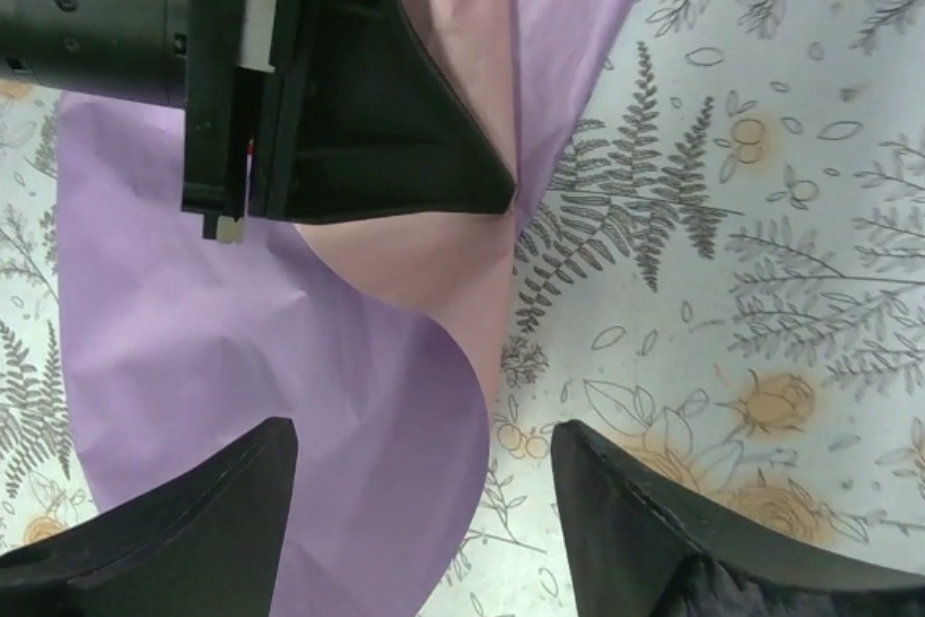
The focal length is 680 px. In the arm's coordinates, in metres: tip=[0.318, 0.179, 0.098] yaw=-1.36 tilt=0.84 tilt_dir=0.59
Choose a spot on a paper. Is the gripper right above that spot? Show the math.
Paper: pixel (222, 337)
Spot straight below the gripper: (534, 372)
Gap right in the picture ≈ -0.092 m
Gap up in the picture ≈ 0.015 m
Picture right, in the arm's axes = (cos(yaw), sin(yaw)) = (cos(-1.36), sin(-1.36)) = (0.209, -0.978)
Picture up, in the arm's axes = (-sin(yaw), cos(yaw)) = (0.978, 0.209)
Move = gap right × picture right + gap up × picture up = -0.092 × (0.209, -0.978) + 0.015 × (0.978, 0.209) = (-0.005, 0.093) m
New position = tip + move = (0.318, 0.179) + (-0.005, 0.093) = (0.313, 0.272) m
Length of the move = √((-0.005)² + 0.093²) = 0.093 m
Lined up (within 0.02 m)? 0.093 ≥ 0.02, so no
